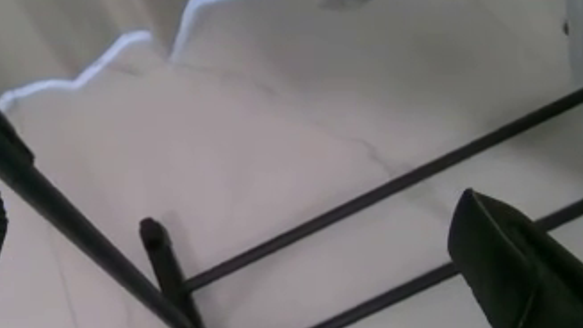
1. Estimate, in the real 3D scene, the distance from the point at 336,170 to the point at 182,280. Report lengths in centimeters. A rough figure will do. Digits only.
28
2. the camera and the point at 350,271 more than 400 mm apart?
yes
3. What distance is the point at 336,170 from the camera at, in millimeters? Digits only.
895
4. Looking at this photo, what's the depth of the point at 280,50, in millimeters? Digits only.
1038
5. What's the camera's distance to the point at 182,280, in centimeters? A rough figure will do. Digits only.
81
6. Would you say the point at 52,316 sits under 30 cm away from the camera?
no
